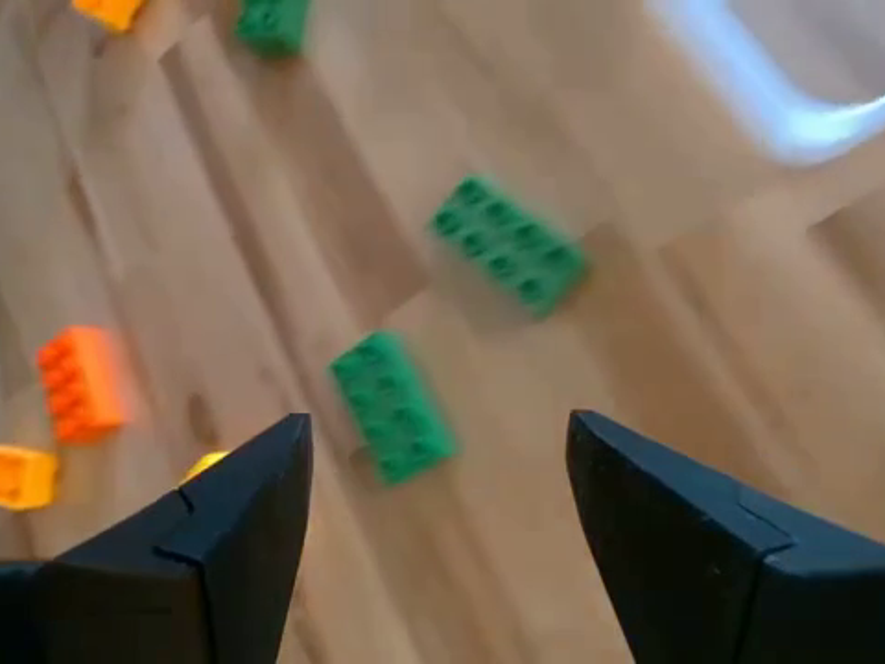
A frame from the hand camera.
### Hauling the green block at 397,414 over to the yellow-orange block at 6,473, which side of the green block at 397,414 is the leading side, right or left?
left

### Which way should a wrist camera swing, right or left, to re-center its view from the yellow-orange block at 6,473 to the green block at 397,414?
right

